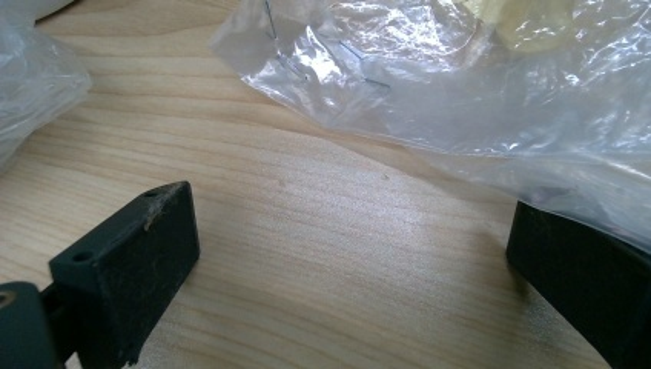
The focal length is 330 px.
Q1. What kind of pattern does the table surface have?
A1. It has a light wood-grain pattern with thin streaky lines.

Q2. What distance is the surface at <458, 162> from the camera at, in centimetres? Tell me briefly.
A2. The distance from the camera to the surface at <458, 162> is 10.8 cm.

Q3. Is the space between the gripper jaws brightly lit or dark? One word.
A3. Bright

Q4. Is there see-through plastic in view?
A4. Yes, there's crinkly clear plastic along the top of the photo.

